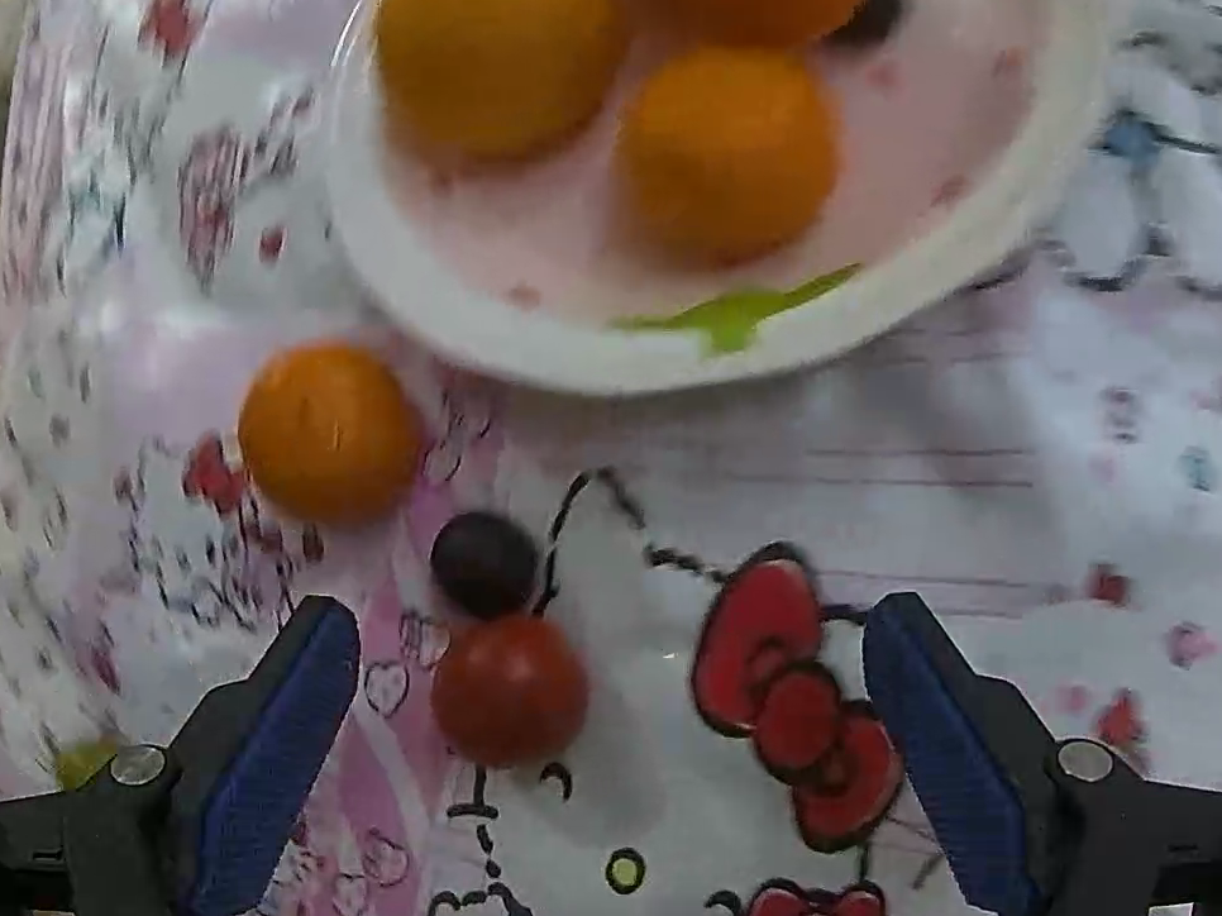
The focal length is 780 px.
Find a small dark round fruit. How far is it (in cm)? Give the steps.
Position in the image: (485, 556)
Endpoints: (430, 551), (535, 577)
Size in pixels = sqrt((535 - 430)^2 + (577 - 551)^2) = 108 px
Real size ≈ 2.3 cm
Depth = focal length * real size / size in pixels = 780 * 2.3 / 108 = 16.6 cm
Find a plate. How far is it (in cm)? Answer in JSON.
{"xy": [969, 122], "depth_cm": 14.3}
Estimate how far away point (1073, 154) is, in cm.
11.4
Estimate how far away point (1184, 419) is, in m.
0.115
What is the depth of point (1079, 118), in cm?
11.6
